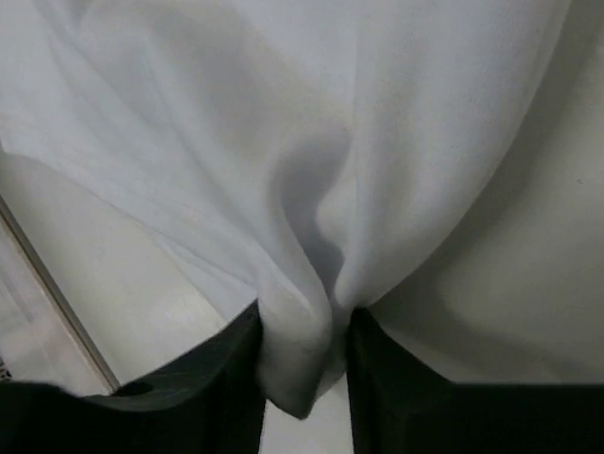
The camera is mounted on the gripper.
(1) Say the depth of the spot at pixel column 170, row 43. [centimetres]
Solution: Around 13.6cm
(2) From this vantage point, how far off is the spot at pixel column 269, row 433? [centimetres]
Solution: Around 21.9cm
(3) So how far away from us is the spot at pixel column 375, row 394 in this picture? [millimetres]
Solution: Around 71mm
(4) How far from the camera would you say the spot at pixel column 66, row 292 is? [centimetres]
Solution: Around 38.2cm
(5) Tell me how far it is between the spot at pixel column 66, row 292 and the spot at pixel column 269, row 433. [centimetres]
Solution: Around 24.1cm
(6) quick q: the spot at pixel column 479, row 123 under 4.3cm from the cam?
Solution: Nope
